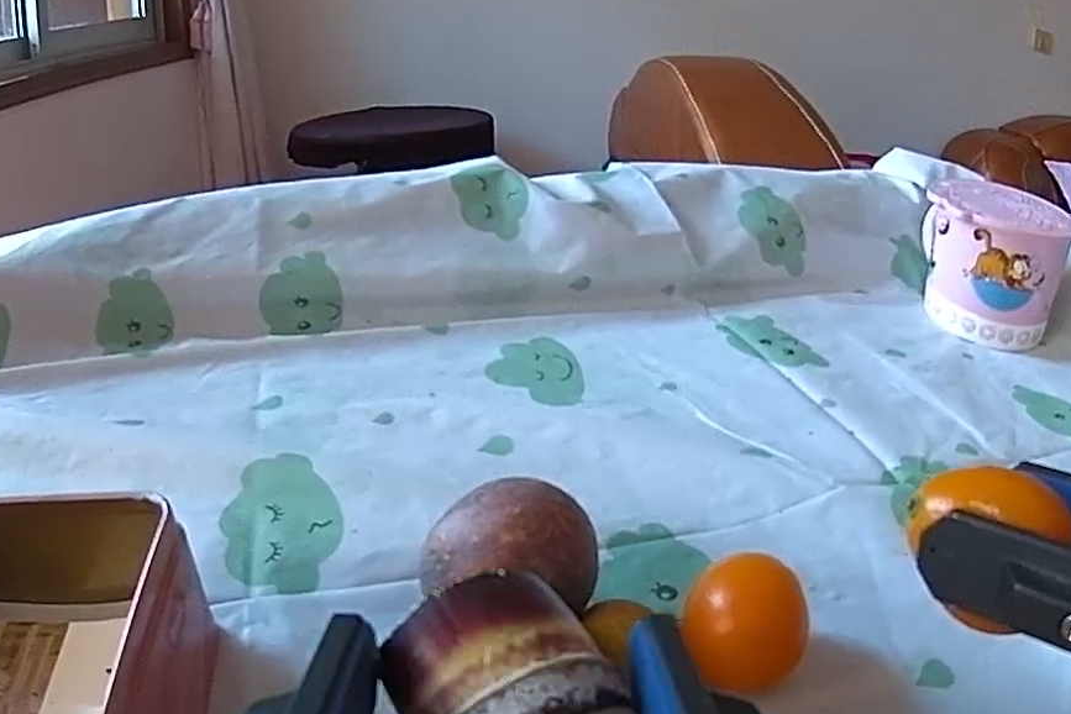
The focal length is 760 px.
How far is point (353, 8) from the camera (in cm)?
214.6
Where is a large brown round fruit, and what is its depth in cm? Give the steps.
Pixel: (533, 526)
Edges: (432, 530), (597, 551)
Apparent size = sqrt((597 - 432)**2 + (551 - 530)**2) = 166 px
True size ~ 4.2 cm
Depth = focal length * true size / apparent size = 760 * 4.2 / 166 = 19.2 cm
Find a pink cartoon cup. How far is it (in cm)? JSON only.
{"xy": [999, 247], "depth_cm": 35.3}
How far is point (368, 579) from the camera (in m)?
0.227
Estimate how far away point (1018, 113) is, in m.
2.099
